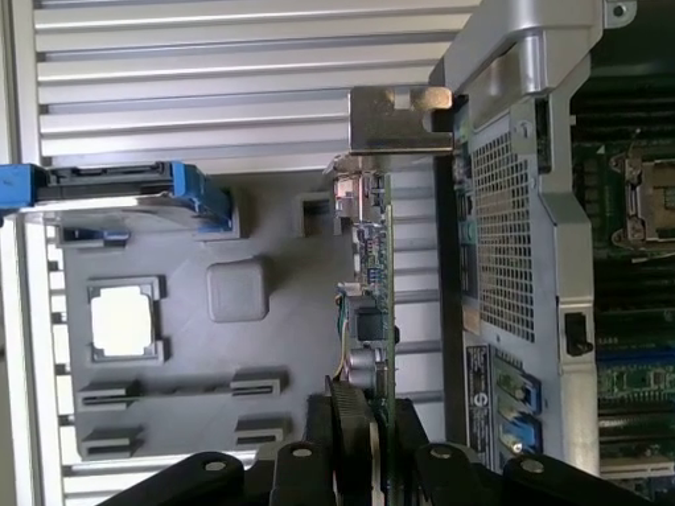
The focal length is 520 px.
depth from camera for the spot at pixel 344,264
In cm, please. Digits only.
39.5

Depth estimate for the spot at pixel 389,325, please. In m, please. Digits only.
0.150

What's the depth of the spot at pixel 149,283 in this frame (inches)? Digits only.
14.9

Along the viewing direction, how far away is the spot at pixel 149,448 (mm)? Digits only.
391

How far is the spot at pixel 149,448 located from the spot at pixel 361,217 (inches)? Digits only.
12.1

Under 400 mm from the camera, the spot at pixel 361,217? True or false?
True.

